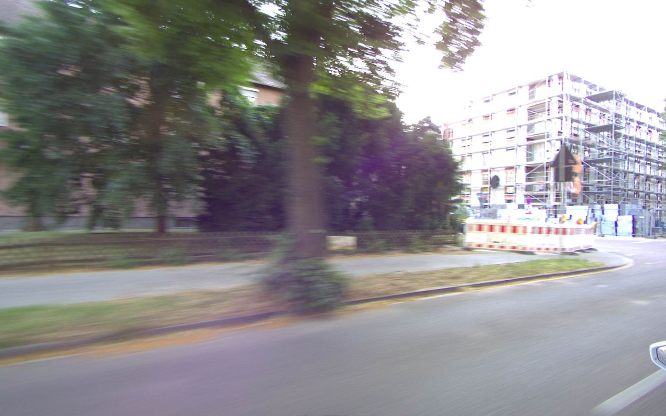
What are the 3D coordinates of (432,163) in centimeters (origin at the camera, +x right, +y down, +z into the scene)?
(395, -185, 1395)

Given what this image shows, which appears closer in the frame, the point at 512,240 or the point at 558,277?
the point at 558,277

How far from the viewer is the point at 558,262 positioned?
9495 millimetres

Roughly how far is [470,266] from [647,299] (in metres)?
3.48

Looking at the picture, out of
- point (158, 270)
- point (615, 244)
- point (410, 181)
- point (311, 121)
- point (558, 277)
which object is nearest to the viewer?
point (311, 121)

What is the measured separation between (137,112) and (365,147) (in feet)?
24.5

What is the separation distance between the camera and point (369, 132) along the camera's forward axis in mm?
12614

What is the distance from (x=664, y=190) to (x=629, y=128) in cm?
1356

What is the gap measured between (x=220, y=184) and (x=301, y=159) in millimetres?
6909

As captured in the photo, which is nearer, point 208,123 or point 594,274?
point 594,274

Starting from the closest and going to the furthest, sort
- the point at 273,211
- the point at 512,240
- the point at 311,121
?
1. the point at 311,121
2. the point at 273,211
3. the point at 512,240

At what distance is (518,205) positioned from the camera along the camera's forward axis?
104 feet

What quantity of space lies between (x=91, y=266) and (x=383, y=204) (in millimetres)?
9106

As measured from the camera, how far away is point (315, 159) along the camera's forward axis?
19.0ft

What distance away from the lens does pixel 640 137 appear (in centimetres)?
4195

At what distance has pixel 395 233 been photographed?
11801mm

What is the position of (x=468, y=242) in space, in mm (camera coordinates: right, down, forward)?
(5088, 1179, 13126)

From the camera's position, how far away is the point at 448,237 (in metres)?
15.9

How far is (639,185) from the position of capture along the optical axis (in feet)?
146

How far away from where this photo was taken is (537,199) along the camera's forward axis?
33.7m

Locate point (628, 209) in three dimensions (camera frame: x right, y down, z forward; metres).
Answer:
(25.29, -0.04, 29.54)

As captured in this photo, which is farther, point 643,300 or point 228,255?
point 228,255

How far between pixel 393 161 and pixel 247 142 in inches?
215
